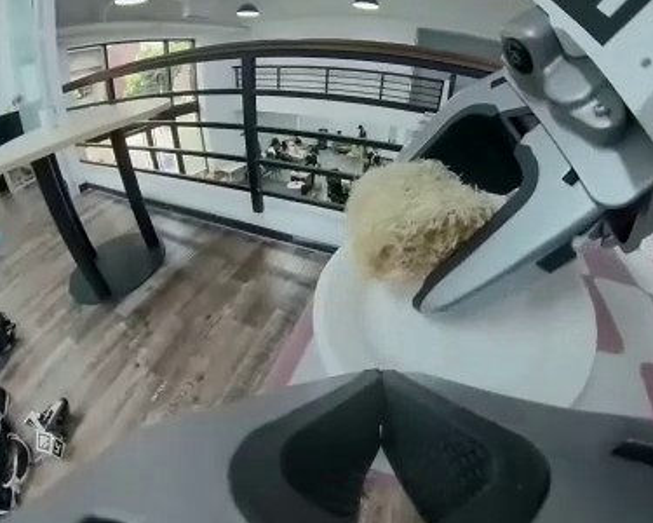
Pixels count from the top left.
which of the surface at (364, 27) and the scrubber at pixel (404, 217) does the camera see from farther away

The more distant is the surface at (364, 27).

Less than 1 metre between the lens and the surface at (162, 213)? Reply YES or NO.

NO

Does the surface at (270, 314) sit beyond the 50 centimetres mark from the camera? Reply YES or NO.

YES

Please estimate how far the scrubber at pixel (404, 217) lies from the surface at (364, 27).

764.0 centimetres or so.

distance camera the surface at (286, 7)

Close to 512.7 centimetres.

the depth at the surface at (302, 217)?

Around 152.1 centimetres.

